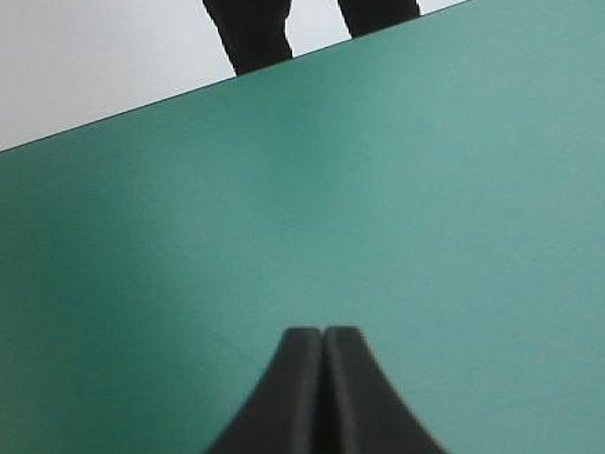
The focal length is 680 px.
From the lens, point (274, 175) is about 23.9 inches away.
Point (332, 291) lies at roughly 21.4 inches from the camera.
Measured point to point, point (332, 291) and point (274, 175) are 4.9 inches apart.
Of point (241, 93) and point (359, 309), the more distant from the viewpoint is point (241, 93).
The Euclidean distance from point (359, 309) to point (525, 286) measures 5.2 inches.
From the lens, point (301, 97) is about 25.7 inches away.
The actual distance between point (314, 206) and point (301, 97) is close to 5.0 inches.
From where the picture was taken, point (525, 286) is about 21.2 inches away.
